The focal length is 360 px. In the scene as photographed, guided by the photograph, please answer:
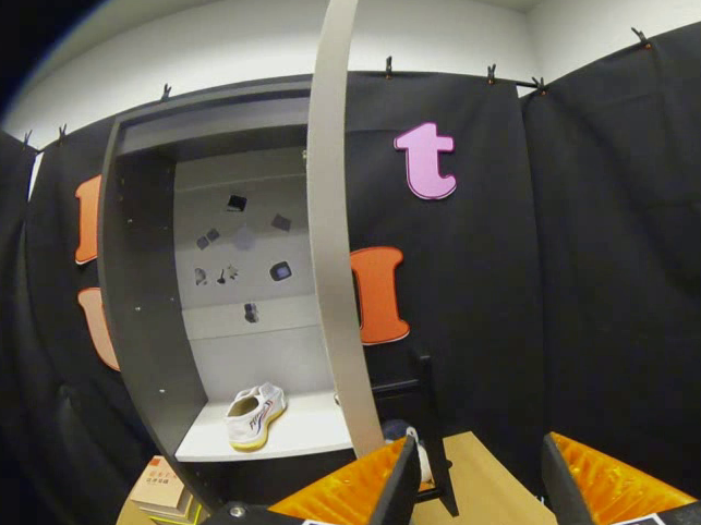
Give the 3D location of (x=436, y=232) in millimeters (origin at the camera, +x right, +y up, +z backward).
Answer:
(244, 100, -1007)

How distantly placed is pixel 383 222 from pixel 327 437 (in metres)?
0.684

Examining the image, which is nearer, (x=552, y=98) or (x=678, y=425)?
(x=678, y=425)

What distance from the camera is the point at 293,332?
74.8cm

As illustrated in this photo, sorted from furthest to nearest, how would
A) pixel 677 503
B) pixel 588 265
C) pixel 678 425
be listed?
1. pixel 588 265
2. pixel 678 425
3. pixel 677 503

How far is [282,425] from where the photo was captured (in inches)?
21.92

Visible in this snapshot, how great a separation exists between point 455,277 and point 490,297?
0.432ft

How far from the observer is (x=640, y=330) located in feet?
2.188

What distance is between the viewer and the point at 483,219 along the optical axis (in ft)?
3.302

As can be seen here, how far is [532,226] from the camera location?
1.006 m

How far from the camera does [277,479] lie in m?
0.636

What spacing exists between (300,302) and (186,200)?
1.230 ft

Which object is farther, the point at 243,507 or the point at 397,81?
the point at 397,81

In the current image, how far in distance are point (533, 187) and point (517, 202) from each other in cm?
9.2

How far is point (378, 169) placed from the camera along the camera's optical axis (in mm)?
1009

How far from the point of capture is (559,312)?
956mm

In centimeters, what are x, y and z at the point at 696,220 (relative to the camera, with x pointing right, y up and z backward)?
(71.8, 13.2, -49.7)

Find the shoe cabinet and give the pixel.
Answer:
(152, 321)
